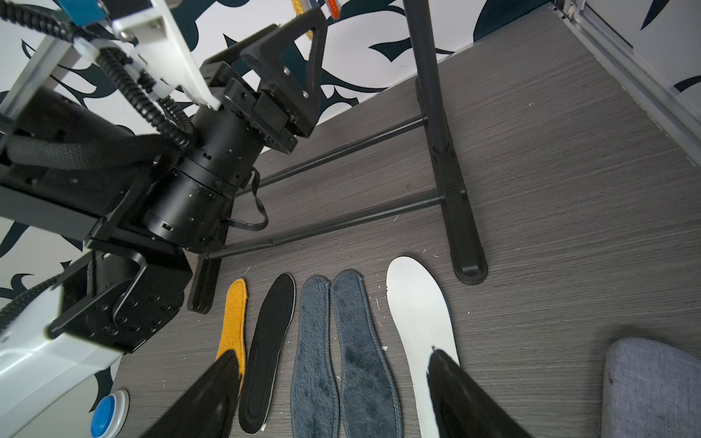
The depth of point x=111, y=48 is 0.15 metres.
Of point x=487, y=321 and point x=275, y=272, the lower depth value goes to point x=487, y=321.
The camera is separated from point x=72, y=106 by 0.15 metres.
